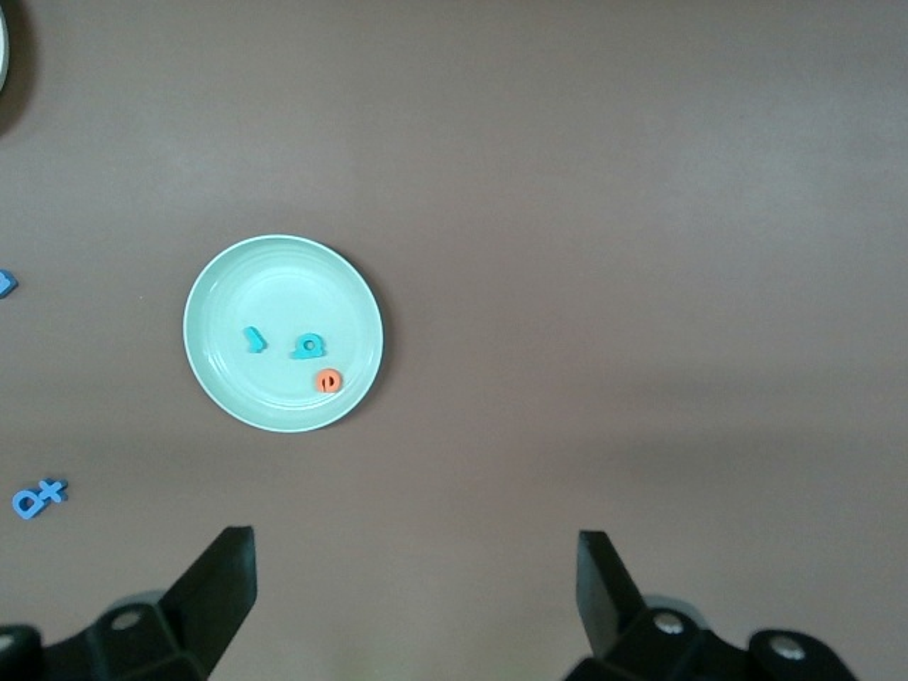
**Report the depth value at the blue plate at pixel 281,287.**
Approximately 55.6 cm

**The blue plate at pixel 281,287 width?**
Approximately 19.9 cm

